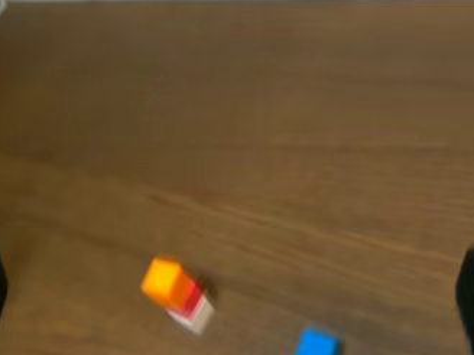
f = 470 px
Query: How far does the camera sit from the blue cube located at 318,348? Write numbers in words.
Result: thirty-six centimetres
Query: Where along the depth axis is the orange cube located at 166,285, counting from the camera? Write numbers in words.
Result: thirty-seven centimetres
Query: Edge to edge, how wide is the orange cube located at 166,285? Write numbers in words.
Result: four centimetres
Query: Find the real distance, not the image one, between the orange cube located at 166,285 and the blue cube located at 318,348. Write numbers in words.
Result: thirteen centimetres
